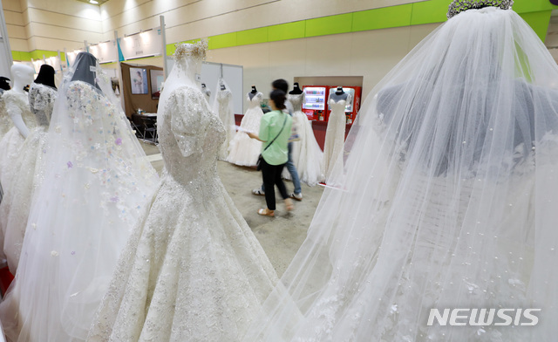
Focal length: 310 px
Estimate the actual length of the walking woman seen at (x=274, y=151).
=> The span of the walking woman seen at (x=274, y=151) along its longest direction is 1.54 metres.
Estimate depth: the walking woman seen at (x=274, y=151).
=> From where the picture was taken, the walking woman seen at (x=274, y=151) is about 3.75 metres away.
